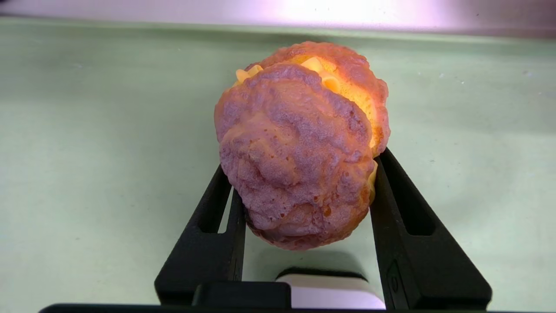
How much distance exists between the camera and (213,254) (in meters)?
0.079

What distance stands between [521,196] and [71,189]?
24.5 cm

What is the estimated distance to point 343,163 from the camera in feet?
0.319

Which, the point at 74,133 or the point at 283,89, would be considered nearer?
the point at 283,89

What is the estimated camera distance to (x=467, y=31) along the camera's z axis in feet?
0.447

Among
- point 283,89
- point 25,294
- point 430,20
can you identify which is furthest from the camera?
point 25,294

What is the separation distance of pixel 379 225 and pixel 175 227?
0.366ft

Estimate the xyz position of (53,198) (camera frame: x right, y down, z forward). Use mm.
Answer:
(-131, 23, 161)

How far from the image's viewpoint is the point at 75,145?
6.13 inches

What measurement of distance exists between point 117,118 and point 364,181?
0.133 metres

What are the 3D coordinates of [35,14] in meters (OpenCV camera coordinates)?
(-0.127, -0.075, 0.145)

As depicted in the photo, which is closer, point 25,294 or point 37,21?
point 37,21

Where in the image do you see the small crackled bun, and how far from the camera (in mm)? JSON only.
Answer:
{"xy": [300, 148], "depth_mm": 95}

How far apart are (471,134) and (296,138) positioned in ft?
0.339

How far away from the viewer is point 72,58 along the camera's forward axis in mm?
148

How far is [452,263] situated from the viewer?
7.4 centimetres

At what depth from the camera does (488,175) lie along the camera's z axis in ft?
0.474

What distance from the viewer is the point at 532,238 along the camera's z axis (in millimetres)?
147
